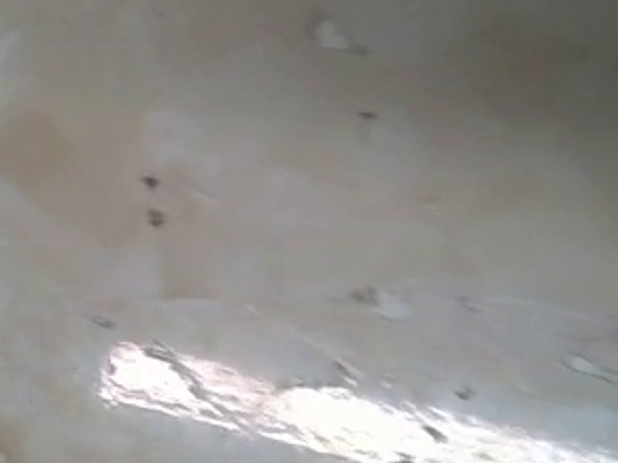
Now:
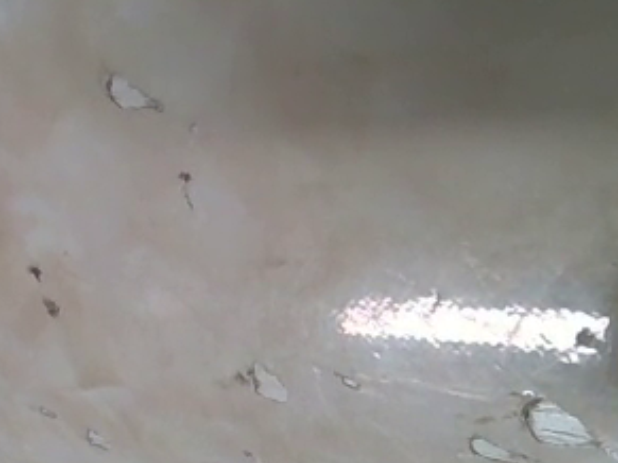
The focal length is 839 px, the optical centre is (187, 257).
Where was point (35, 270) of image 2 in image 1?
[150, 180]
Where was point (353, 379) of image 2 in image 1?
[476, 302]
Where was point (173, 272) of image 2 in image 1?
[319, 197]
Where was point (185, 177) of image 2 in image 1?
[367, 116]
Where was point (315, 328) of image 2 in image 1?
[452, 257]
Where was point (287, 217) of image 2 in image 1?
[459, 162]
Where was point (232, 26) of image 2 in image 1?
[464, 0]
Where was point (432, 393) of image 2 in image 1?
[546, 317]
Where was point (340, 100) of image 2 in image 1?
[544, 76]
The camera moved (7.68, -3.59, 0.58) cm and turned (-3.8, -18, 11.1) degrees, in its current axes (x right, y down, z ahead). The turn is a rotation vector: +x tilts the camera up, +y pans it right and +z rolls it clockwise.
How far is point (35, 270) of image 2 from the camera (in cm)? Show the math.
Match in image 1: (150, 180)
Lens distortion: small
With the camera's turn undone = (150, 180) rotated by (3.8, 18, -11.1) degrees = (398, 102)
Parallax in x = 398 - 35 = 363 px
Pixels from centre = 398 - 187 = 211 px
Depth = (focal length × move right - pixels from centre × move ahead) / parallax = (839 × 7.68 - 211 × 0.58) / 363 = (6443.52 - 122.38) / 363 = 6321.14 / 363 = 17.4 cm
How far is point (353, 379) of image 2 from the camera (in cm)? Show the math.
Match in image 1: (476, 302)
Lens distortion: small
With the camera's turn undone = (476, 302) rotated by (3.8, 18, -11.1) degrees = (816, 154)
Parallax in x = 816 - 353 = 463 px
Pixels from centre = 816 - 187 = 629 px
Depth = (focal length × move right - pixels from centre × move ahead) / parallax = (839 × 7.68 - 629 × 0.58) / 463 = (6443.52 - 364.82) / 463 = 6078.7 / 463 = 13.1 cm
